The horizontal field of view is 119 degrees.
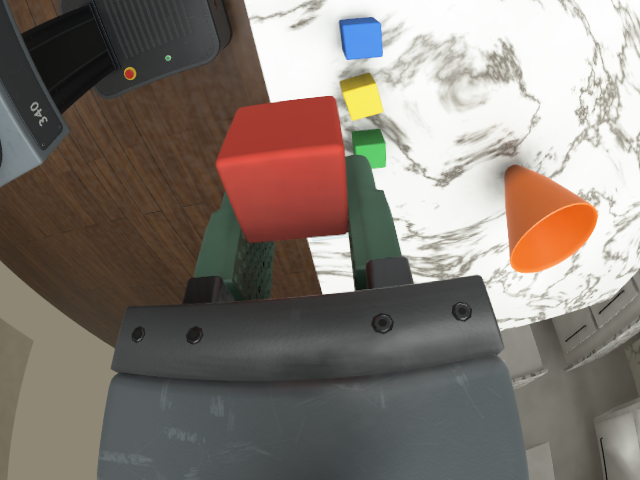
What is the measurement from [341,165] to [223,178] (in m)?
0.031

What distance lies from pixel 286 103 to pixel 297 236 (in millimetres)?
43

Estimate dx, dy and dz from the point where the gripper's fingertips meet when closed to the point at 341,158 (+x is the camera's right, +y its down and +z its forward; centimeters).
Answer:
(1.2, -0.2, -5.5)

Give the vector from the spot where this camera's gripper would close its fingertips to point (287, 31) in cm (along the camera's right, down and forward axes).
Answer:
(-2.4, -18.0, 11.5)

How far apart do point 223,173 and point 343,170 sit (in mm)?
32

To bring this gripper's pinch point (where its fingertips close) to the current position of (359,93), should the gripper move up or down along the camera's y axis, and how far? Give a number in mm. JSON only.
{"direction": "up", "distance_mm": 121}

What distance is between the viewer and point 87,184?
4.587 ft

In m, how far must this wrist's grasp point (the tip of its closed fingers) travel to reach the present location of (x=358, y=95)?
0.188

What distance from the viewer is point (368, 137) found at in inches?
12.71

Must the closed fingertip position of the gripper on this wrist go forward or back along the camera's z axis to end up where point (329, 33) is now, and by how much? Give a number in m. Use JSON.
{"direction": "forward", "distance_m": 0.118}

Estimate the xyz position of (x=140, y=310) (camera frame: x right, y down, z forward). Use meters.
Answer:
(-0.049, 0.019, 0.072)

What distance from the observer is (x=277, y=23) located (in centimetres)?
23.8

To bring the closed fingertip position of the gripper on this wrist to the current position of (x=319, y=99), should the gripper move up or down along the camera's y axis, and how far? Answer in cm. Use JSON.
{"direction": "up", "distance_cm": 2.7}

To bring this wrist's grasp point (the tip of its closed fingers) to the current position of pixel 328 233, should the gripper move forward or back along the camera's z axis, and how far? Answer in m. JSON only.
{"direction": "back", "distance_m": 0.033}

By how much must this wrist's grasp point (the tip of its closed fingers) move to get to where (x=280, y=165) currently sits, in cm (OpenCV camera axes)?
(-0.3, -0.1, -5.4)

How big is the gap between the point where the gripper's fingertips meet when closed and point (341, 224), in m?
0.041

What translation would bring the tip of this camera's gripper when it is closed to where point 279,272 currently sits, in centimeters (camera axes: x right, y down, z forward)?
(-27.5, 24.4, 198.6)

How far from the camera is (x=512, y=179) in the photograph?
0.349 meters

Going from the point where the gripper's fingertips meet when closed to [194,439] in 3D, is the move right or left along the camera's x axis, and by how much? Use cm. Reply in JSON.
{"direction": "left", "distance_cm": 1.9}

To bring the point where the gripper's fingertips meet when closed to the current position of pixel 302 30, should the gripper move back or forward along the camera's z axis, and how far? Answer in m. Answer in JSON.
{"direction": "forward", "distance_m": 0.115}
